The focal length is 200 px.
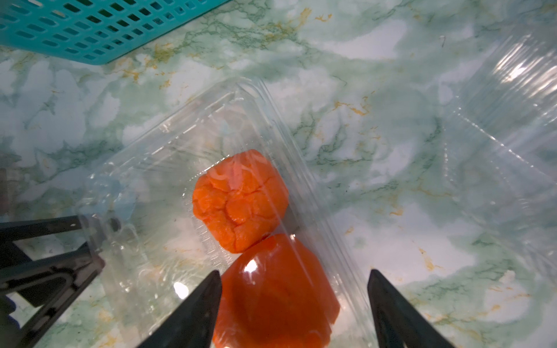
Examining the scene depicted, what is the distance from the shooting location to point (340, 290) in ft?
0.52

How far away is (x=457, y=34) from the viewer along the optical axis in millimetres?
155

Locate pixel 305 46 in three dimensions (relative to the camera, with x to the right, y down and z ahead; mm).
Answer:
(15, -102, 172)

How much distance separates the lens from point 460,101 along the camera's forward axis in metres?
0.15

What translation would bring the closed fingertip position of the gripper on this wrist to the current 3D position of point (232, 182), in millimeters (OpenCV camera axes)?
(-38, -43, 35)

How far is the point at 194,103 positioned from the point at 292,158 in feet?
0.35

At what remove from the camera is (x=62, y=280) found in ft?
0.36

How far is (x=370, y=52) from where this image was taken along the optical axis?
16.4 centimetres

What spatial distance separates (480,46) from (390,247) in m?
0.16

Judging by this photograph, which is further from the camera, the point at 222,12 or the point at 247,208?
the point at 222,12

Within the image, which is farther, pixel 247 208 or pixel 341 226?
pixel 341 226

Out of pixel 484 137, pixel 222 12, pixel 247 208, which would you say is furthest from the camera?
pixel 222 12

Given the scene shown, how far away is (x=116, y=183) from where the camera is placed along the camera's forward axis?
19.3cm

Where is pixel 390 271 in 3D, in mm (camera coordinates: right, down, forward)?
(80, 74, 153)

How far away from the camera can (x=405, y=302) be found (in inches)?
2.87

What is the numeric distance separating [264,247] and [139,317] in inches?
6.34

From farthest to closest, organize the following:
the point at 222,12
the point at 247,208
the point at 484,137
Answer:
the point at 222,12
the point at 484,137
the point at 247,208

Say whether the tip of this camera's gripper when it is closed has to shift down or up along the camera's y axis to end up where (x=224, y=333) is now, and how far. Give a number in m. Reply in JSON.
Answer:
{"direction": "down", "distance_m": 0.030}

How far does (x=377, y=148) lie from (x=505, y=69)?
110mm

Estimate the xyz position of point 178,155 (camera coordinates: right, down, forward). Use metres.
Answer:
(-0.105, -0.013, 0.185)

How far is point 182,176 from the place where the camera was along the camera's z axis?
18.3cm

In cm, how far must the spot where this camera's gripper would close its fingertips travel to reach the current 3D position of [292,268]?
2.3

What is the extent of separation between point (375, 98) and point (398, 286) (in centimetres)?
14.1

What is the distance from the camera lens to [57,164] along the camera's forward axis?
8.04 inches

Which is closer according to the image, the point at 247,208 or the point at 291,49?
the point at 247,208

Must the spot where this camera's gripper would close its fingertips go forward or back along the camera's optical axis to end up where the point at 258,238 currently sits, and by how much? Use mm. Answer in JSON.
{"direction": "forward", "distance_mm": 35}

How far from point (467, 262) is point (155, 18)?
1.024ft
